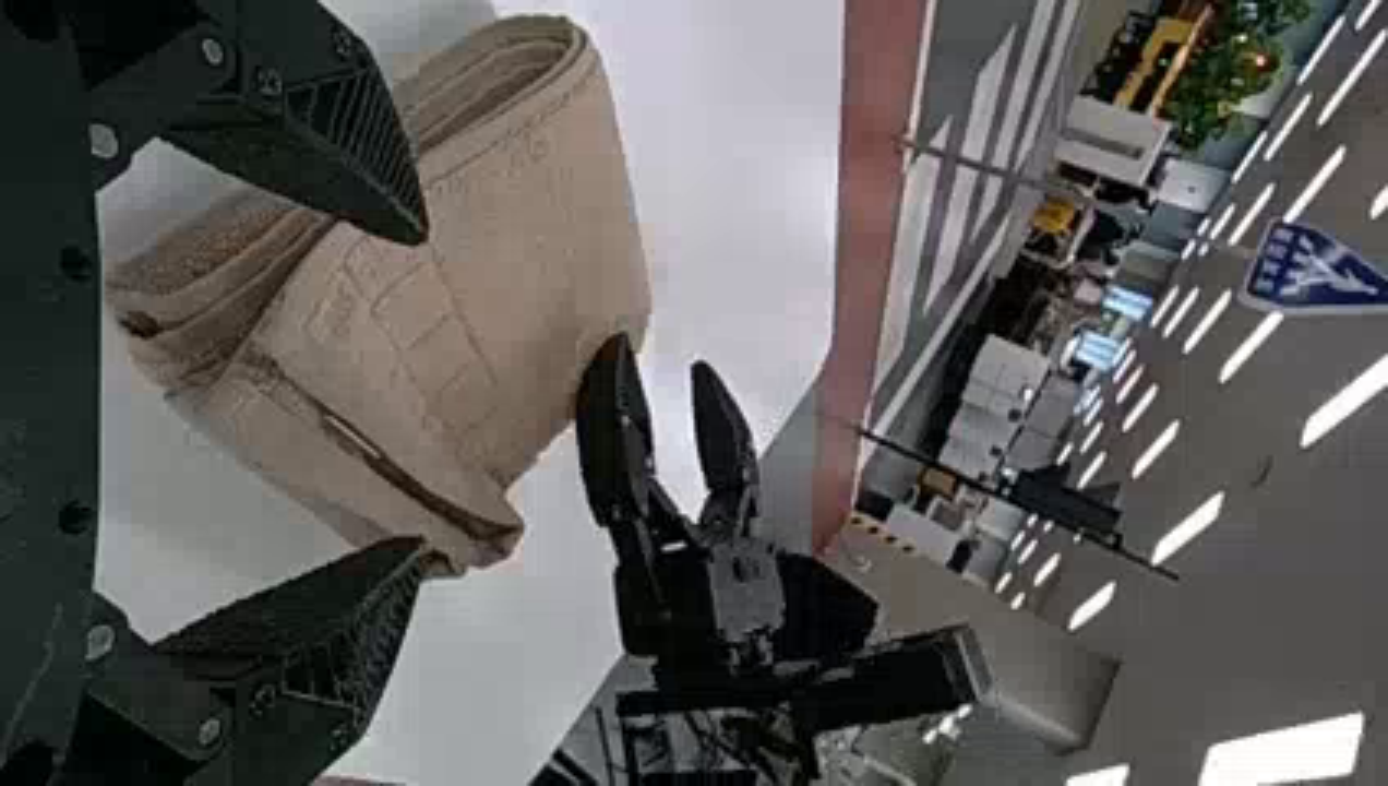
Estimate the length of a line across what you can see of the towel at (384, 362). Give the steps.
Physical span: about 18.7 cm
Edge pixels: (241, 457), (629, 201)
Span in pixels = sqrt((629 - 241)^2 + (457 - 201)^2) = 465 px
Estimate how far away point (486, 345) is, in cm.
29.9
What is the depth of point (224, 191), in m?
0.22
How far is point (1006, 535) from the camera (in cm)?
751.4
